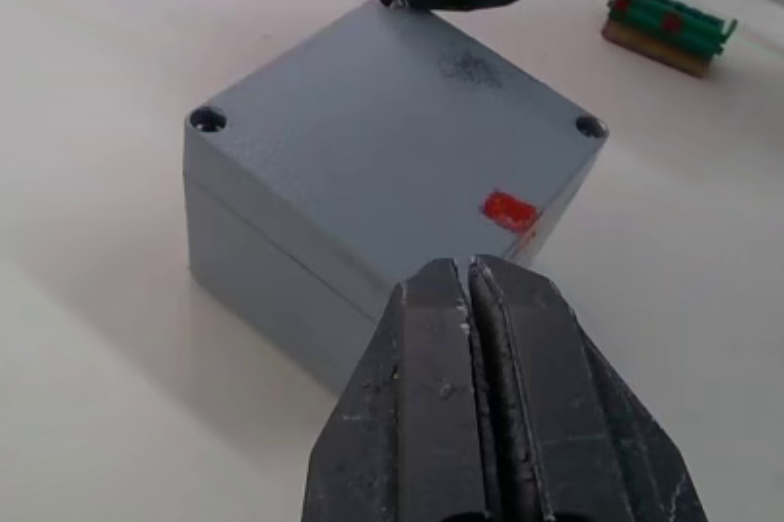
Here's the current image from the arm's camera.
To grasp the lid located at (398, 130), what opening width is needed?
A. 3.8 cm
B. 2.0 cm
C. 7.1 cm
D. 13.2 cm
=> C.
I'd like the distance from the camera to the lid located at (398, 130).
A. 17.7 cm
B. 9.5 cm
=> A.
